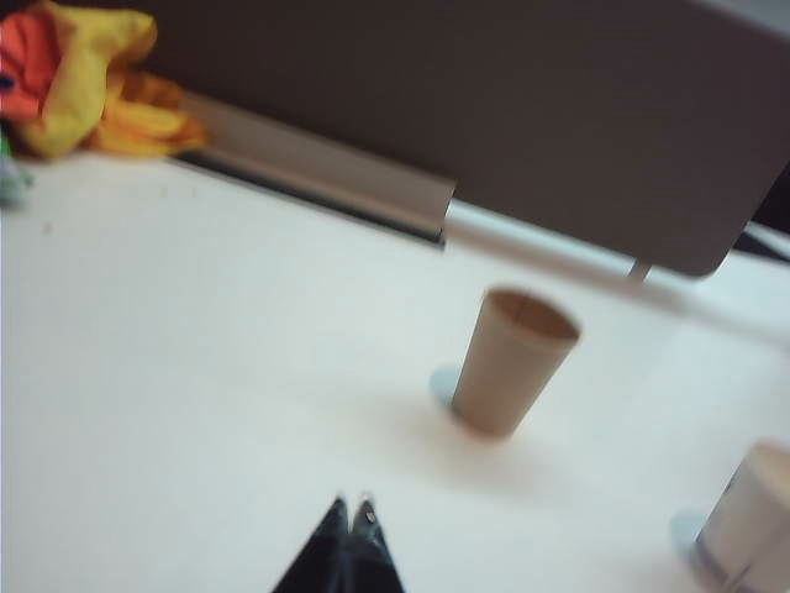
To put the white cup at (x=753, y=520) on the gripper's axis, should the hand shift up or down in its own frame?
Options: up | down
down
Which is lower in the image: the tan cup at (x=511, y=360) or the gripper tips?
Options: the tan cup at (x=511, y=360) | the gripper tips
the gripper tips
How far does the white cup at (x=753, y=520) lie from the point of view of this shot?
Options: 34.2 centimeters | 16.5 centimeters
34.2 centimeters
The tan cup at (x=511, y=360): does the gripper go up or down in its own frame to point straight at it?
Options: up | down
down
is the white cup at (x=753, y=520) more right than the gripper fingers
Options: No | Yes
Yes
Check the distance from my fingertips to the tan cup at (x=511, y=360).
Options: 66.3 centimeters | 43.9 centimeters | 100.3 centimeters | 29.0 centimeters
29.0 centimeters
